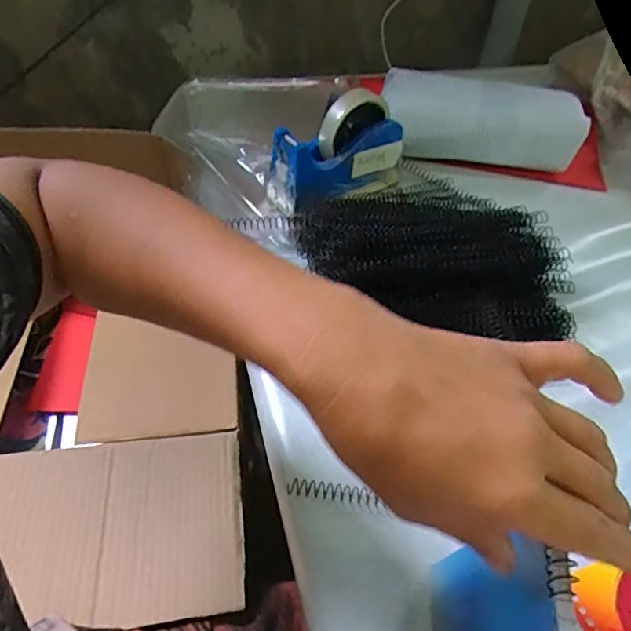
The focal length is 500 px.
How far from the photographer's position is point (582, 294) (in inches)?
20.57

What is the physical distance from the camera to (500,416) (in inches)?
6.92

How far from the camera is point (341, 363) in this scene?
0.578ft

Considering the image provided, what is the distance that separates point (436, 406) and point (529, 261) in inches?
13.28

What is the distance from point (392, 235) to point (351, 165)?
161 mm

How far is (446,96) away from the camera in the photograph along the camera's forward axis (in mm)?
627

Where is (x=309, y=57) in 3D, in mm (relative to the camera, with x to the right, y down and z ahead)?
(-11, -496, 969)

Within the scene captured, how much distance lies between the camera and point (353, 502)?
0.359 m

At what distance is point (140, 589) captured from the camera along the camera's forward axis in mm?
428

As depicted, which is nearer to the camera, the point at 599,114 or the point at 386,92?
the point at 386,92

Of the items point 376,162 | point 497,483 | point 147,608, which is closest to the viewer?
point 497,483

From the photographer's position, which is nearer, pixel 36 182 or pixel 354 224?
pixel 36 182

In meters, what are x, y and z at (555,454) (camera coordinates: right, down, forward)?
(0.085, 0.049, 0.179)

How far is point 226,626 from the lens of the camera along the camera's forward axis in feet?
1.355

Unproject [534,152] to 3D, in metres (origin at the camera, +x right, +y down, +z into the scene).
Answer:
(0.277, -0.206, 0.637)

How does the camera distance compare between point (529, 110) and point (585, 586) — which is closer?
point (585, 586)

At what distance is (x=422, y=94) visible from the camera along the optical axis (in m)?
0.624

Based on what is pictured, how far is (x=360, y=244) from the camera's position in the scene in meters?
0.441

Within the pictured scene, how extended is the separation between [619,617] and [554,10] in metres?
1.038

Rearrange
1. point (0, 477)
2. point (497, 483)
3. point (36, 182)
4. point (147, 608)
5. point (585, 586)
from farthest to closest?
point (0, 477) > point (147, 608) > point (585, 586) > point (36, 182) > point (497, 483)

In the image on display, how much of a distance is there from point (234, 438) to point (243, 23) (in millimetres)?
727

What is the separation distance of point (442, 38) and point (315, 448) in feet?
2.919

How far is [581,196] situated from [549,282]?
25.7 cm
